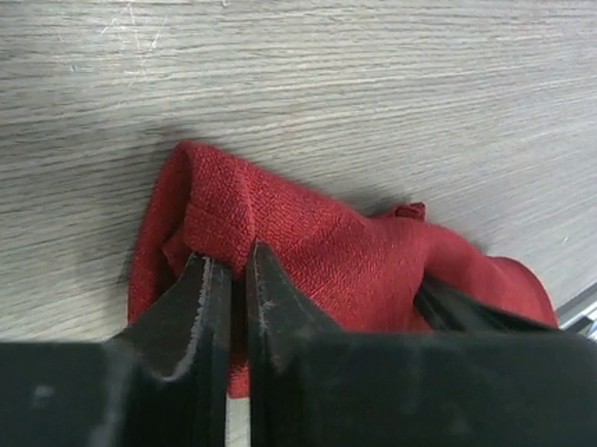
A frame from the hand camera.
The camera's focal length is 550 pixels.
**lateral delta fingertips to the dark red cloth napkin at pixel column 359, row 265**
right 0.038 meters

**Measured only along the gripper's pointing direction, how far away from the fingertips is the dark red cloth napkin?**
0.007 meters

